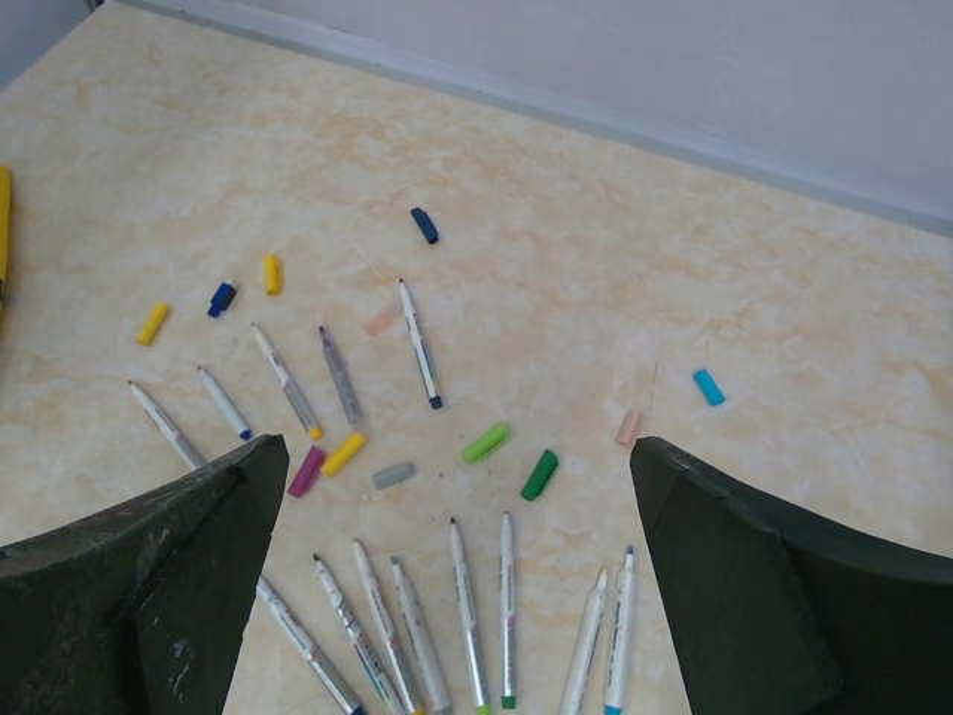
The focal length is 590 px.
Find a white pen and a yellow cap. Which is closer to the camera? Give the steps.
White pen: at (574, 693), depth ≈ 38.3 cm
Yellow cap: at (352, 446), depth ≈ 46.6 cm
Depths: 38.3 < 46.6
Answer: white pen
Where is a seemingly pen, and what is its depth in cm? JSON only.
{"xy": [289, 386], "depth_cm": 49.5}
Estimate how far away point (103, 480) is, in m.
0.473
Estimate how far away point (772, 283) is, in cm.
52.7
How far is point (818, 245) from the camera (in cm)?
54.2
